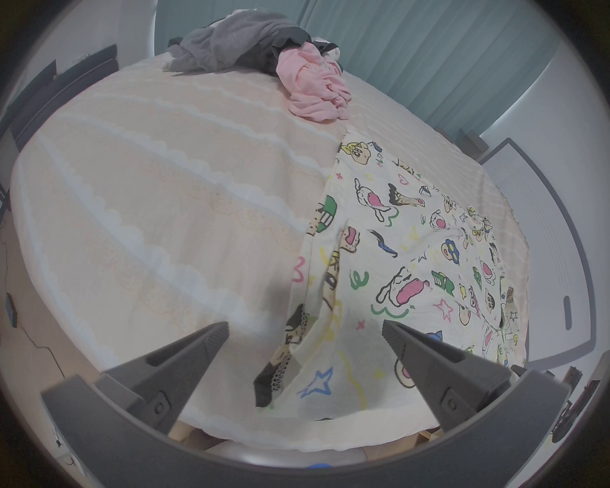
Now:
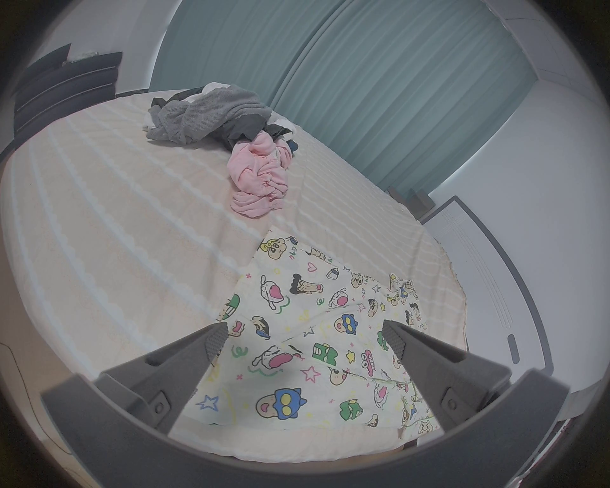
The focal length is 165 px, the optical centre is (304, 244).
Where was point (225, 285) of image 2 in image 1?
[310, 187]
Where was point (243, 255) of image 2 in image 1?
[322, 155]
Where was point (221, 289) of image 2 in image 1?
[305, 192]
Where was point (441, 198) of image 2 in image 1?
[493, 139]
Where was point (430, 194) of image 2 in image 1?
[481, 136]
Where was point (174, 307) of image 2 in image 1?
[232, 218]
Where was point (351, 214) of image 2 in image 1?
[415, 140]
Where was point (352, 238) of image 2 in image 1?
[425, 161]
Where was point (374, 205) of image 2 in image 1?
[431, 139]
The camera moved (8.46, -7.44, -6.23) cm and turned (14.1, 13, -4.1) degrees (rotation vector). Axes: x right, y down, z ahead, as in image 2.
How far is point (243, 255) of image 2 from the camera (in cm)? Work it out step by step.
In image 1: (322, 155)
Lens distortion: too large to triangulate
Depth by eye ≈ 26.0 cm
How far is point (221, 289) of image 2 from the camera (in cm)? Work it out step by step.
In image 1: (305, 192)
Lens distortion: too large to triangulate
Depth by eye ≈ 21.0 cm
